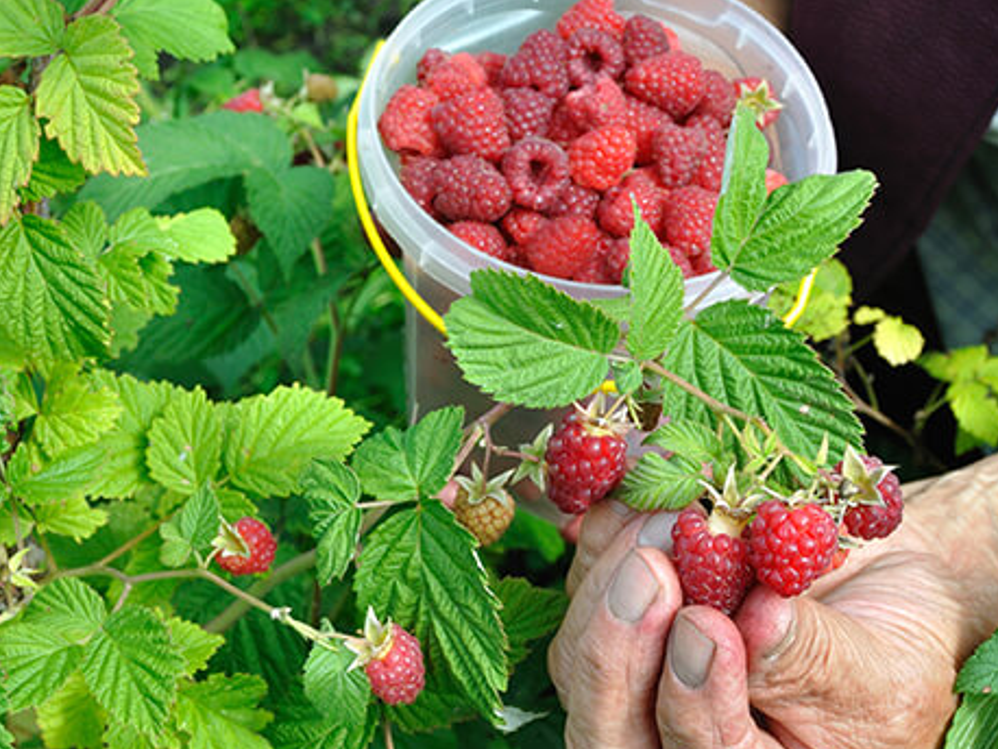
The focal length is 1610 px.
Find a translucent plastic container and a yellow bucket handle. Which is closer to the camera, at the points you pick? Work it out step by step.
Translucent plastic container: pixel (500, 31), depth ~ 49.6 cm
Yellow bucket handle: pixel (384, 247), depth ~ 43.0 cm
Comparison: 43.0 < 49.6
Answer: yellow bucket handle
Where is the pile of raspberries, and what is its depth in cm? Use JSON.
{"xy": [574, 144], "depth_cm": 42.7}
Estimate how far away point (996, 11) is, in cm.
44.4
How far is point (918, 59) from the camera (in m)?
0.468
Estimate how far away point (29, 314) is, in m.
0.329
